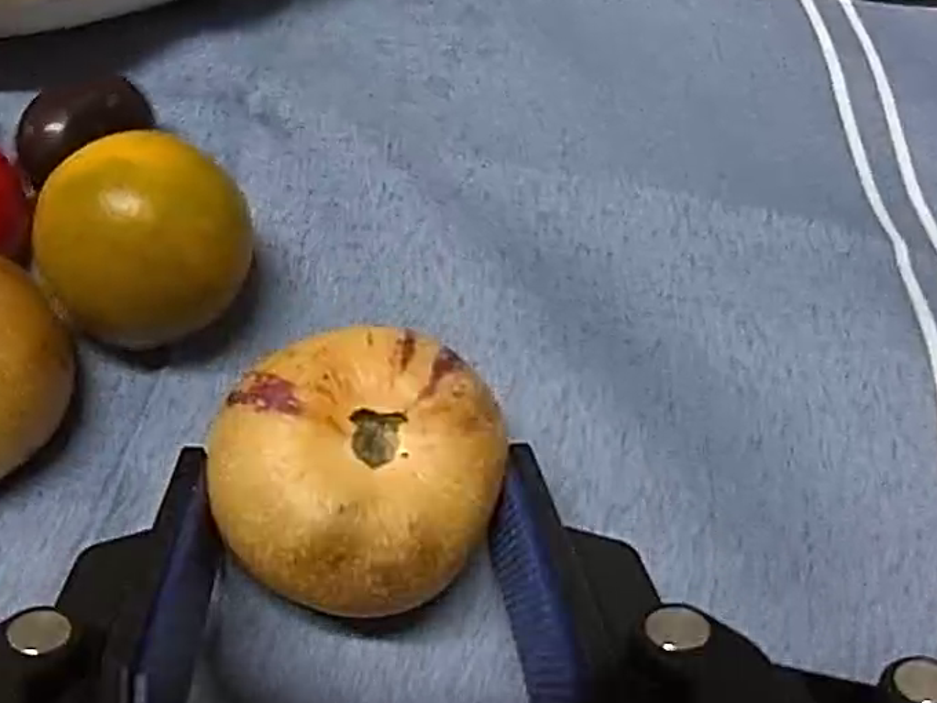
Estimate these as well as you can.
The pale round fruit is how far from the camera? [inches] Reply in plain English. The distance between the lens and the pale round fruit is 4 inches.
narrower than 3 inches, the pale round fruit? Write 1 for yes and 0 for no. 1
